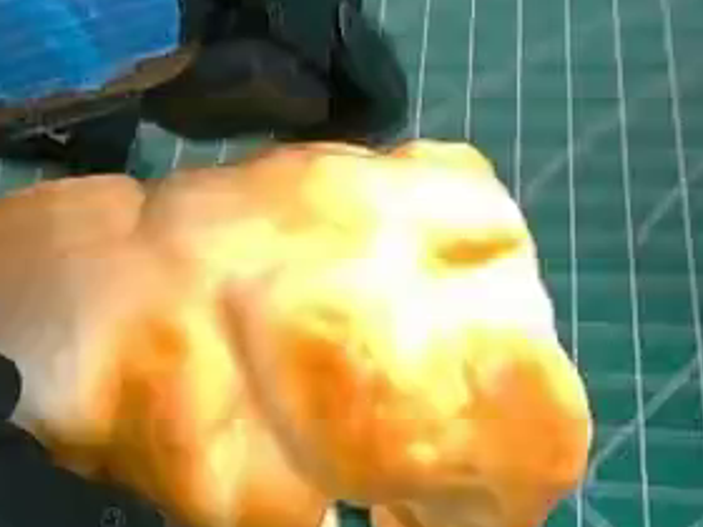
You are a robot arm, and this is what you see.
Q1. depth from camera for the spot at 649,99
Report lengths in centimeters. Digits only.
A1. 20.2

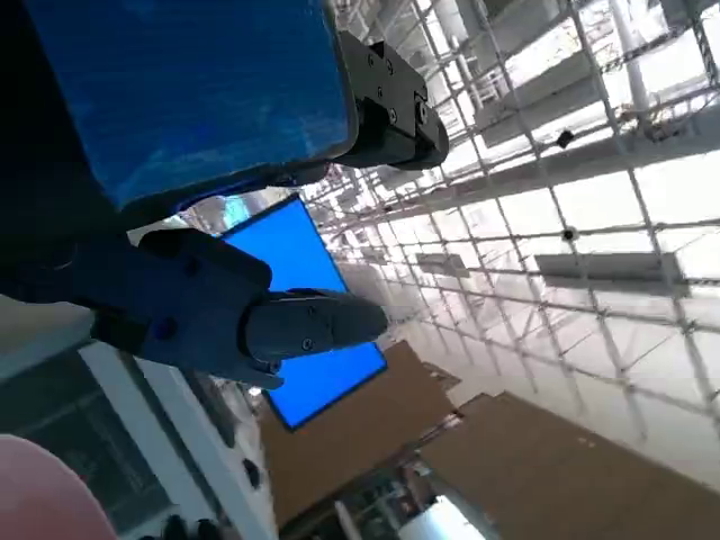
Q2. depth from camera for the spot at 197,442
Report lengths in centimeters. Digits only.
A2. 92.1

